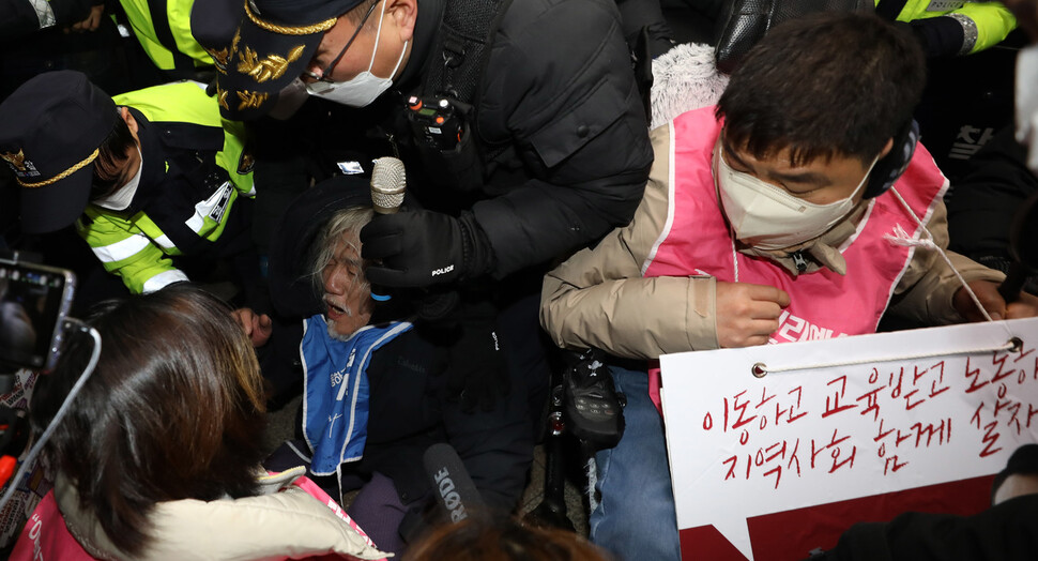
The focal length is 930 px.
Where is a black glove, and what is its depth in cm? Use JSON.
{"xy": [424, 248], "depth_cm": 117.1}
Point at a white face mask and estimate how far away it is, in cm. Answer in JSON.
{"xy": [774, 209], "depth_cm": 110.3}
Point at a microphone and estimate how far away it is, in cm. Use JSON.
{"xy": [451, 482], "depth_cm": 123.8}
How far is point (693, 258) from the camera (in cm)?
123.6
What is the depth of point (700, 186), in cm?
121.8
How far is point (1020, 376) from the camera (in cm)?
113.4
